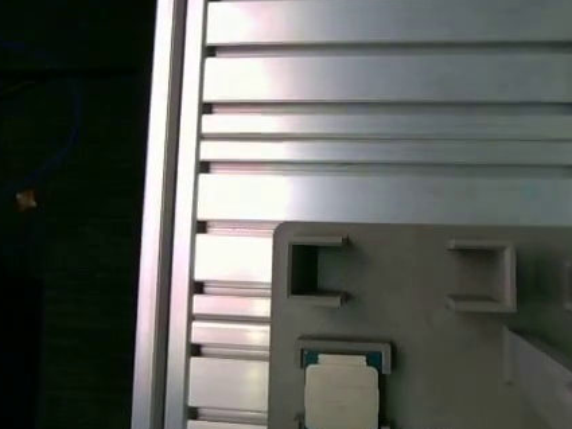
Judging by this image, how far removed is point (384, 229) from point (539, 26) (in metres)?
0.163

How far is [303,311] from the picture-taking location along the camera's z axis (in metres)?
0.334

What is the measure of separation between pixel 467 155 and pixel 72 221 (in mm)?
1135

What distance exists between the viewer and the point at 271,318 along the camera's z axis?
33.9 centimetres

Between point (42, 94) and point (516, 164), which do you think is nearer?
point (516, 164)

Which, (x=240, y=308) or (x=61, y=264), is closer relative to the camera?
(x=240, y=308)

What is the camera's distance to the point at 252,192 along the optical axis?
350mm

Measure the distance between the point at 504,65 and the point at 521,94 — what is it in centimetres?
2.2

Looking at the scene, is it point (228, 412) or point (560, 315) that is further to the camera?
point (228, 412)

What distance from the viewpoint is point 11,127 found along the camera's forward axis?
132.4 cm

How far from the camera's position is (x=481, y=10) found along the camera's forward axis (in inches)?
12.85

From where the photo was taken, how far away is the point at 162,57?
1.203ft

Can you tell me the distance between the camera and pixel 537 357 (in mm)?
248

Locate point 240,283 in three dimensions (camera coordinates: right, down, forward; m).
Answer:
(-0.029, 0.044, 0.350)

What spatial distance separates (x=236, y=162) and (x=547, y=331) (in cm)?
21.9

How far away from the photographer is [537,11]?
32.0cm

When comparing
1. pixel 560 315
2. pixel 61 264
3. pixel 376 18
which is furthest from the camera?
pixel 61 264

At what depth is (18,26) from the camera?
4.433 ft

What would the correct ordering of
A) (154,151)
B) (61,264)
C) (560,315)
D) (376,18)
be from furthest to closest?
(61,264)
(154,151)
(376,18)
(560,315)

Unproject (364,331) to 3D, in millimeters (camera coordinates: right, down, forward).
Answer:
(48, 71, 326)

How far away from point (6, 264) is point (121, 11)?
662 mm

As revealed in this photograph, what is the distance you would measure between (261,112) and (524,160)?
17.1cm

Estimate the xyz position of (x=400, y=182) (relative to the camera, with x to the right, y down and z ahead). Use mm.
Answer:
(72, -20, 332)
